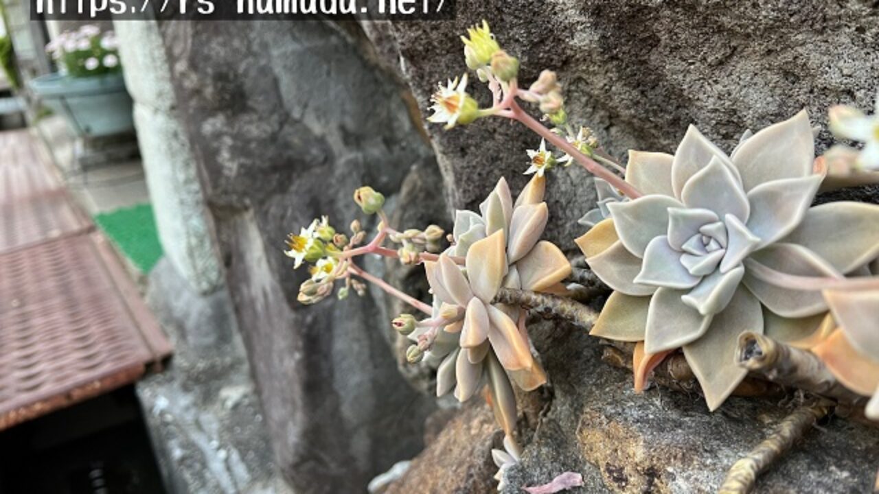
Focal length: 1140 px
Please report the distance between the lens and the succulent rosette seen at 476,287.
34.0 centimetres
distance camera the point at 452,147
41.3 centimetres
Let me know the depth of the pale green succulent leaf seen at 724,347.
30.9 centimetres
Estimate the camera's range to the pink stem seen at 573,152.
31.9 centimetres
Tell me if the point at 694,0 is nearer to the camera than 46 centimetres.
yep
Let me know the depth of the point at 613,41.
36.2 centimetres
In this picture, how far from the camera is the point at 806,22?
33.1 centimetres
